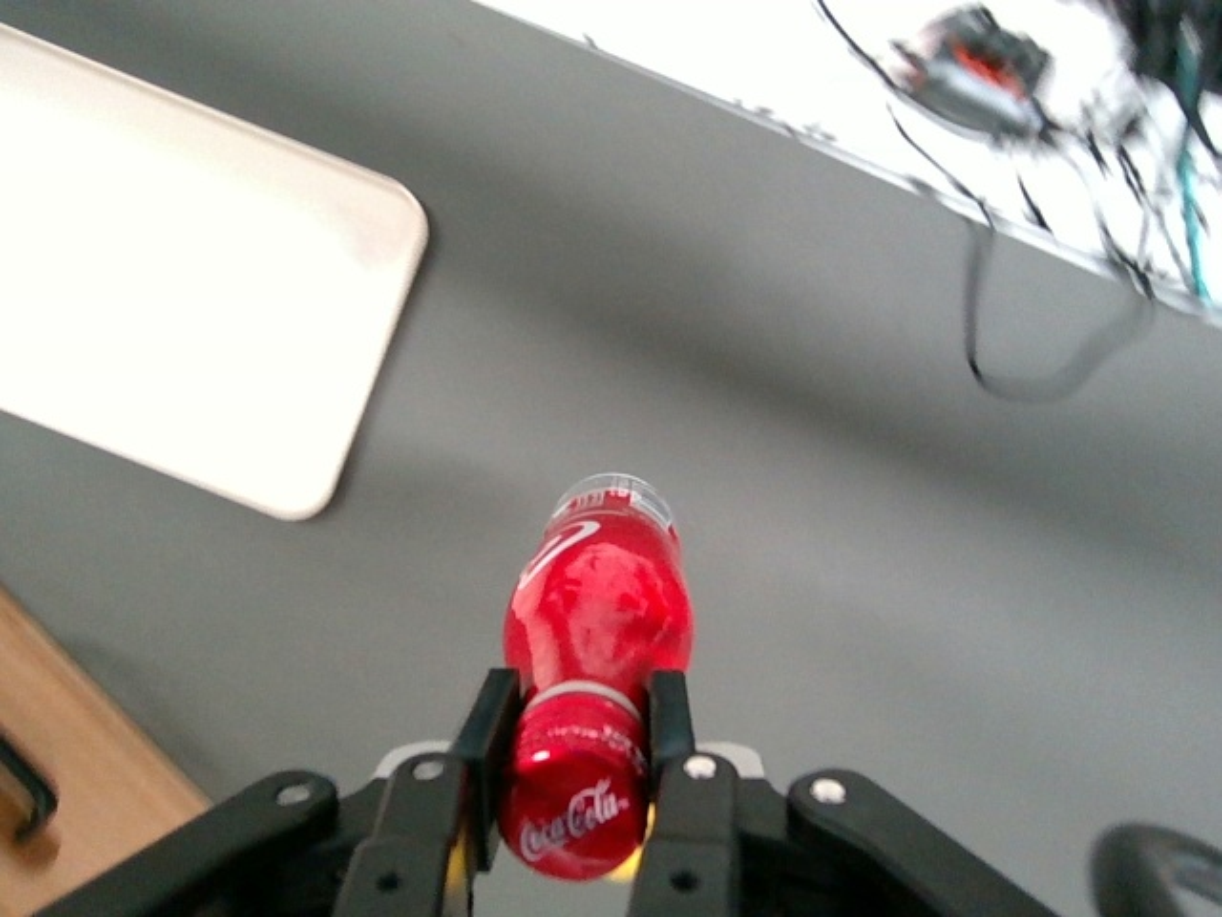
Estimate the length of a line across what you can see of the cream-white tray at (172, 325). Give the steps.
Physical size: about 27.2 cm
Opposite edges: (93, 446), (223, 115)
Size in the image = sqrt((223 - 93)^2 + (446 - 115)^2) = 356 px
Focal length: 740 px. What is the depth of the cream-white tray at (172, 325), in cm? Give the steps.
Distance from the camera = focal length * physical size / size in the image = 740 * 27.2 / 356 = 56.5 cm
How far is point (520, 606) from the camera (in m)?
0.168
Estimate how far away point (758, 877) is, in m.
0.097
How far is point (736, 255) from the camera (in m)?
0.563
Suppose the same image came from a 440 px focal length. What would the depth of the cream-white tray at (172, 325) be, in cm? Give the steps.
Distance from the camera = focal length * physical size / size in the image = 440 * 27.2 / 356 = 33.6 cm
